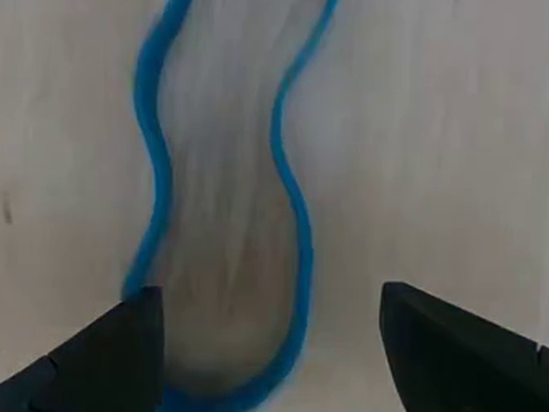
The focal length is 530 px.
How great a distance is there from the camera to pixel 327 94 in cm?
11.8

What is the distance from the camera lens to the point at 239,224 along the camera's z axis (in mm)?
119

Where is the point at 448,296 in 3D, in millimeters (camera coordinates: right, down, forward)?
(38, 20, 122)

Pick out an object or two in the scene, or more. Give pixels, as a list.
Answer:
- blue rubber band [232, 203]

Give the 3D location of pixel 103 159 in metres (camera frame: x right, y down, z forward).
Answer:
(-0.039, -0.011, 0.116)

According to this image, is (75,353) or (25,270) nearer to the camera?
(75,353)

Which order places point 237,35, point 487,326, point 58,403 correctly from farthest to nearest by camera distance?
1. point 237,35
2. point 487,326
3. point 58,403

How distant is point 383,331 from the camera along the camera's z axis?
108 millimetres

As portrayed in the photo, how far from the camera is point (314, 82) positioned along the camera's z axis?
11.7 cm

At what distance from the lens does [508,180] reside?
121mm

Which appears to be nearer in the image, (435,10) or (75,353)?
(75,353)

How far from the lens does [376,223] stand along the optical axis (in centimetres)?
12.0

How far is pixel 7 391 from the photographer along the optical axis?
6.1cm

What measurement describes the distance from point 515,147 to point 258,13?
0.06 metres

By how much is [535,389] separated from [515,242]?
6.2 cm

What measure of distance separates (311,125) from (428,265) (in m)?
0.04

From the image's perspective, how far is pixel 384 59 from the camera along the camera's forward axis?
11.8 centimetres
